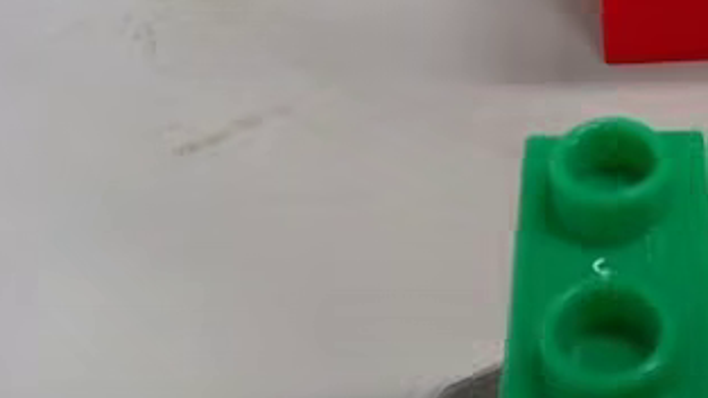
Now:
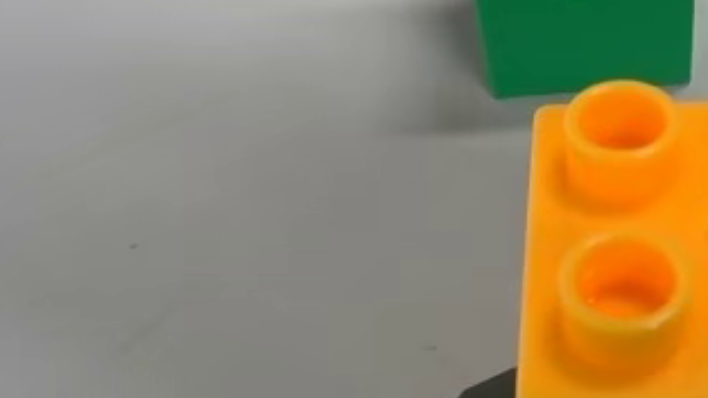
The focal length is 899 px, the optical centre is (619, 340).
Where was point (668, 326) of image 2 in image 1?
moved
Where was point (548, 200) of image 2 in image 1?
moved
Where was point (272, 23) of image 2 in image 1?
out of view
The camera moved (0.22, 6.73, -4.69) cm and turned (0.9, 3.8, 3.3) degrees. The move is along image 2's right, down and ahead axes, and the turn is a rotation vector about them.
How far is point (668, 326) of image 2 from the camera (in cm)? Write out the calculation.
Match in image 1: it moved, so can't triangulate
Estimated depth: about 6.4 cm
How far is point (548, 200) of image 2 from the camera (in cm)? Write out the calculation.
Match in image 1: it moved, so can't triangulate
Estimated depth: about 7.7 cm
